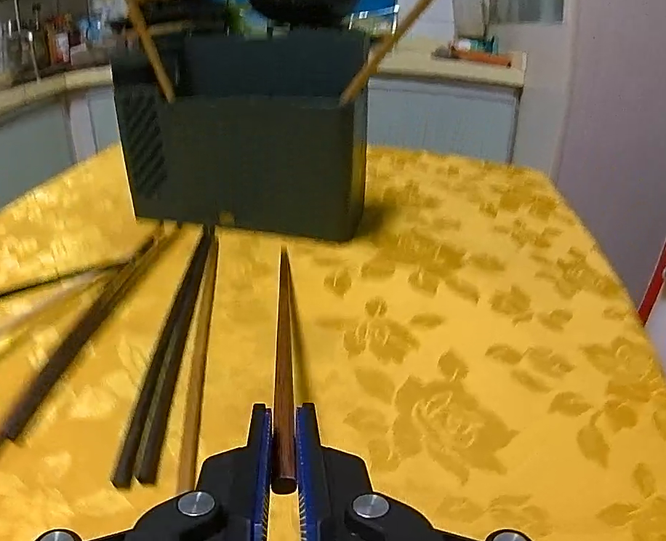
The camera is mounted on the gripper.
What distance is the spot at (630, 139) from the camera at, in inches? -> Looks like 27 inches.
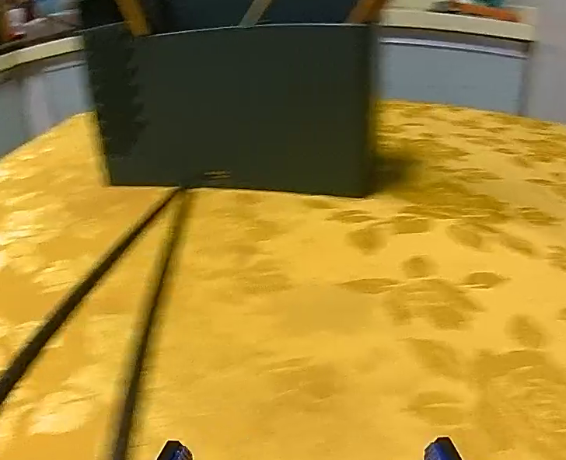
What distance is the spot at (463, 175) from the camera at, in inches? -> Looks like 13 inches.
